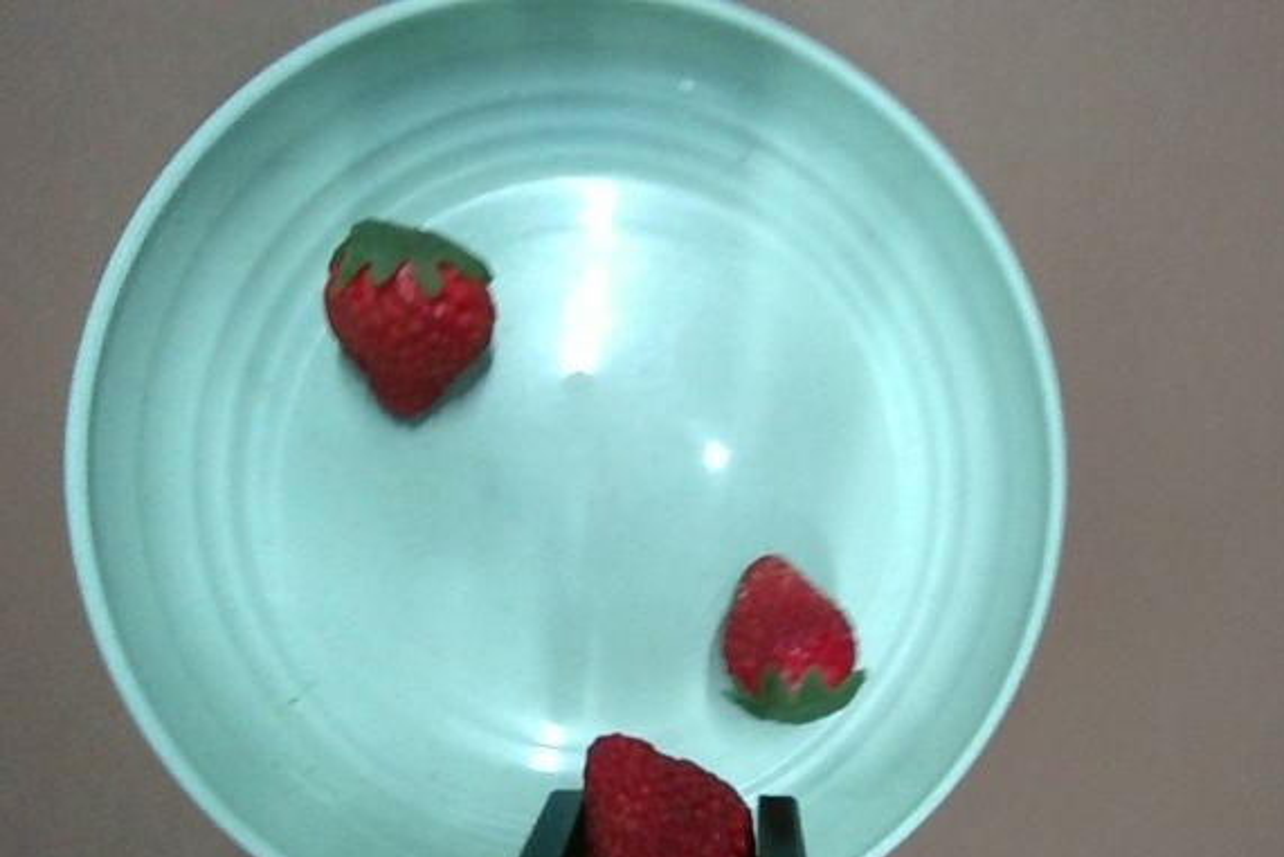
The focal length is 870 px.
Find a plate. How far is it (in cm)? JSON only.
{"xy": [273, 673], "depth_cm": 18.2}
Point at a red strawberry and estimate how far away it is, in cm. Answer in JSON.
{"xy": [662, 844], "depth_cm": 14.0}
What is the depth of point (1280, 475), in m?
0.24
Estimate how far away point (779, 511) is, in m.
0.21
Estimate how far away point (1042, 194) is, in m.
0.22
